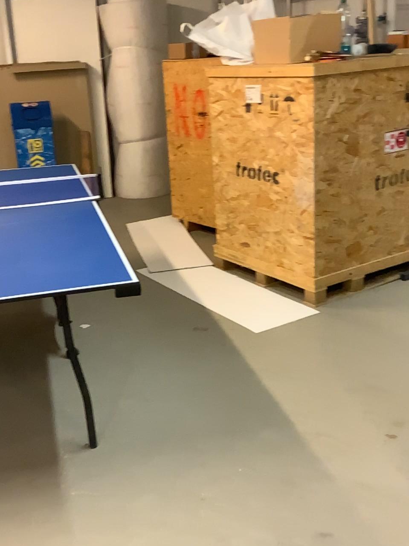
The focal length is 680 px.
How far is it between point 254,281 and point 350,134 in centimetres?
113

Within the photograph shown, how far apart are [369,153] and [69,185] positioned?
1783 millimetres

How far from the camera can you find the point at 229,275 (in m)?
4.58

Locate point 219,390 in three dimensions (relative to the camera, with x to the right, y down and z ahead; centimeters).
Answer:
(7, 53, 313)

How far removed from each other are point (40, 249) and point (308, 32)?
79.5 inches

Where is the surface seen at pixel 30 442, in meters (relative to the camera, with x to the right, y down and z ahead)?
(-0.71, 0.69, 2.79)

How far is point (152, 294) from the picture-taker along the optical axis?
4.32m

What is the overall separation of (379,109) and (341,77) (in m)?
0.38

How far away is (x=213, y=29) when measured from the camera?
4255 millimetres

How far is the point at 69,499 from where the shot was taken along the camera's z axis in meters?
2.43

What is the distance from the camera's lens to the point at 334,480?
2467 mm

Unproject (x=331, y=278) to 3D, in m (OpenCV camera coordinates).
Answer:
(0.76, 0.03, 4.09)

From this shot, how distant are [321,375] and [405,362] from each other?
1.39 ft

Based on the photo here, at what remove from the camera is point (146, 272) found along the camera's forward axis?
4.71m

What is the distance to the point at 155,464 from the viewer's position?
2611 mm

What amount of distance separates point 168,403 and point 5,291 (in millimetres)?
1045

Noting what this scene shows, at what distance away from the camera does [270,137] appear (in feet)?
13.1

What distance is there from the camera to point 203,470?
256cm
